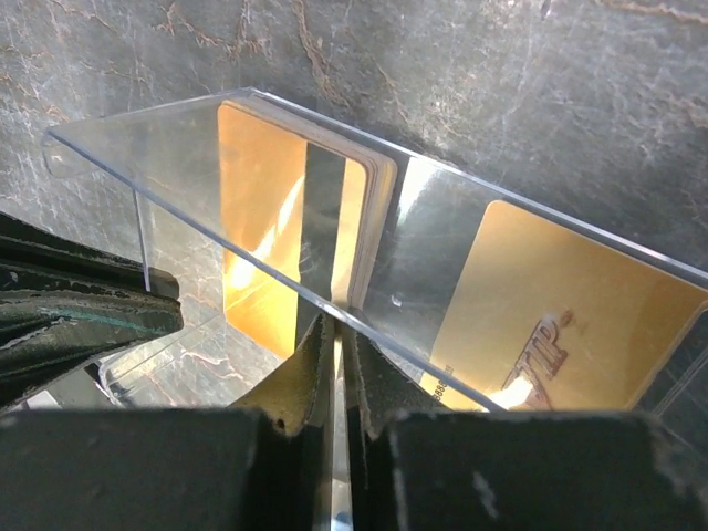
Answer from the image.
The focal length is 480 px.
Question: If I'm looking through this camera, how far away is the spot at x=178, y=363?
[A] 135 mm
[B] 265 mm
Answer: B

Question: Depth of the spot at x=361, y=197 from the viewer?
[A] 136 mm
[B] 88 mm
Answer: A

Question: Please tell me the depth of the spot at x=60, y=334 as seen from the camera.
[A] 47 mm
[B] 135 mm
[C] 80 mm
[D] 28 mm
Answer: B

